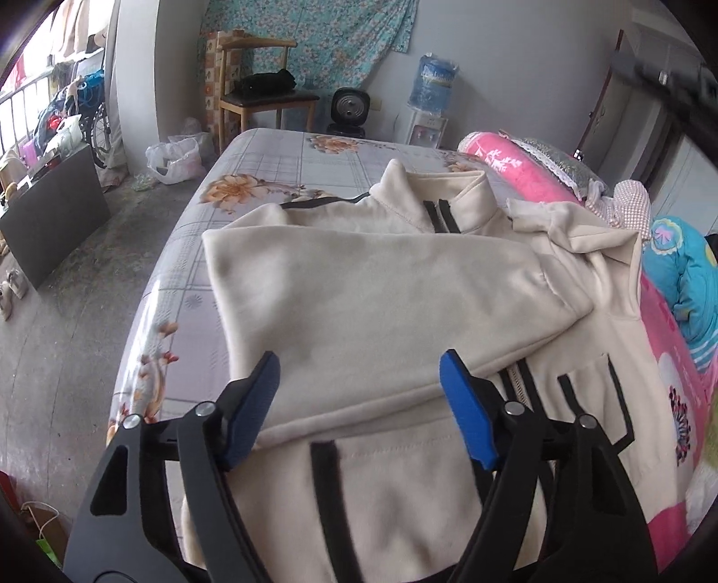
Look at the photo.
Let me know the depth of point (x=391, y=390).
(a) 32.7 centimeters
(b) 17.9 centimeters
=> (b)
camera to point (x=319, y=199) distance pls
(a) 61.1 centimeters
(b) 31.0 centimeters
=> (b)
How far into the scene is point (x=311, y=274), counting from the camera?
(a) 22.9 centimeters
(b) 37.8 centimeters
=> (a)
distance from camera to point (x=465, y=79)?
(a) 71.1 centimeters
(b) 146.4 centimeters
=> (b)
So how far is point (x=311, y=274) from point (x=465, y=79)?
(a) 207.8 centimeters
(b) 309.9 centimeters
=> (a)
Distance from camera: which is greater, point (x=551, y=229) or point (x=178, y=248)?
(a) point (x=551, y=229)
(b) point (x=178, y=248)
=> (a)
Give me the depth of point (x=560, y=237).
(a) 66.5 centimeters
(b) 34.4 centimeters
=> (b)
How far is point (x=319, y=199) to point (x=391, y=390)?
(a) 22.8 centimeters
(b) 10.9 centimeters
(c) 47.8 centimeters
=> (a)
